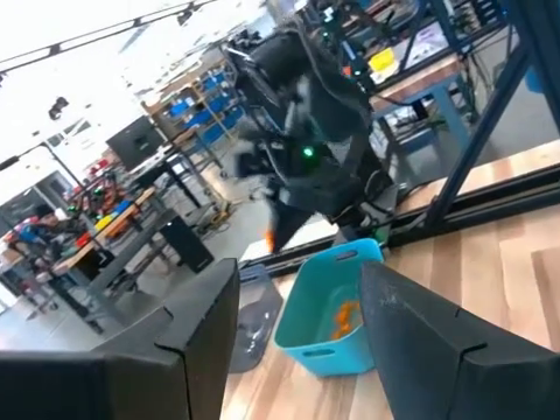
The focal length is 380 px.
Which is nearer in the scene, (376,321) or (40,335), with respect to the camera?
(376,321)

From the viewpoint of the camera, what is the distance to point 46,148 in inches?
181.40

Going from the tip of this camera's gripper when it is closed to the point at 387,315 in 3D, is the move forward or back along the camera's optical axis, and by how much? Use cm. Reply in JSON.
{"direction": "back", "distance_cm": 2.4}

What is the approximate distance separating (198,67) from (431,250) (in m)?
5.209

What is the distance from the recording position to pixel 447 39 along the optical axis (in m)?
1.593

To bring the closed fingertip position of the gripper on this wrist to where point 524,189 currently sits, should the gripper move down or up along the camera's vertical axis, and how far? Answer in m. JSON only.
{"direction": "up", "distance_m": 0.052}

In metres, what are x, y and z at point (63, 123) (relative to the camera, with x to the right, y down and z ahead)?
(-2.771, -1.111, 4.727)

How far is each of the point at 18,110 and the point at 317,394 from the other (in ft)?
17.720

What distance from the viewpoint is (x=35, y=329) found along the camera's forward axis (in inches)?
186.60

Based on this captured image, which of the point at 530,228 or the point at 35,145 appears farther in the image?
the point at 35,145

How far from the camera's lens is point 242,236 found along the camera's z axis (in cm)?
380.1

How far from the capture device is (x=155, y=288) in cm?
393.5

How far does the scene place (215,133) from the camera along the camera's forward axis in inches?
213.63

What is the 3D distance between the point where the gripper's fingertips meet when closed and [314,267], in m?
0.552

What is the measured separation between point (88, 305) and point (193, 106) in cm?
286.8

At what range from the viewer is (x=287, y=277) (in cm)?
82.4

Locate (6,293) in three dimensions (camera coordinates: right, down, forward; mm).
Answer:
(-3499, 1067, 4666)

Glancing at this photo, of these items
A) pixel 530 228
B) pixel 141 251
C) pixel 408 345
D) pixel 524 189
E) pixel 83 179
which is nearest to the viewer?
pixel 408 345

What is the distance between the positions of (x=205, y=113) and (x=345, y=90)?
5066mm

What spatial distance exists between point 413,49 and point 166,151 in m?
3.463

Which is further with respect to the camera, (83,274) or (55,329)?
(55,329)

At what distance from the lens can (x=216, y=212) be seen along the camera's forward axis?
15.651 feet

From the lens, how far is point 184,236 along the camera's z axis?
3.602 meters

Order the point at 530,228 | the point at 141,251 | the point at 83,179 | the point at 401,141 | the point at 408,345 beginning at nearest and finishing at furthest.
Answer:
the point at 408,345
the point at 530,228
the point at 401,141
the point at 141,251
the point at 83,179

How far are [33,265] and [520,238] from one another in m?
4.099

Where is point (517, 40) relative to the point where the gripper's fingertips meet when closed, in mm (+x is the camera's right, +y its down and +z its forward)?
(273, -220, 343)

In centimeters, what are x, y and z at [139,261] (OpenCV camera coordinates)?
(-159.9, 59.0, 423.2)
